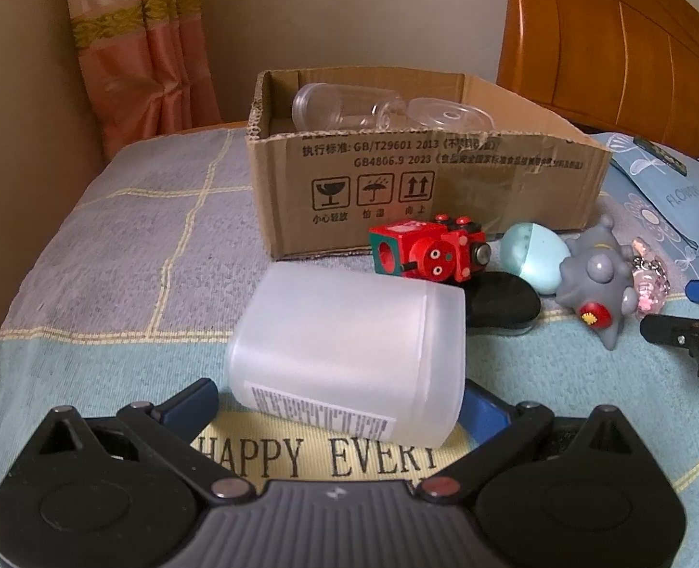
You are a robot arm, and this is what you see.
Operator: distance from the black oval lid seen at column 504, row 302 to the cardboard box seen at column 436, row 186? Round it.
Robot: Looks like 3 inches.
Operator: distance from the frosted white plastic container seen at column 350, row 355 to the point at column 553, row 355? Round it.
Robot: Looks like 5 inches.
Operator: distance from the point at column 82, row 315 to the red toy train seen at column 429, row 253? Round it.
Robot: Looks like 8 inches.
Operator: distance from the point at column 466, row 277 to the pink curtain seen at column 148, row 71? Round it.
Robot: Looks like 24 inches.
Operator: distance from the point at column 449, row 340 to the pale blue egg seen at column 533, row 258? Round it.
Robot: Looks like 4 inches.
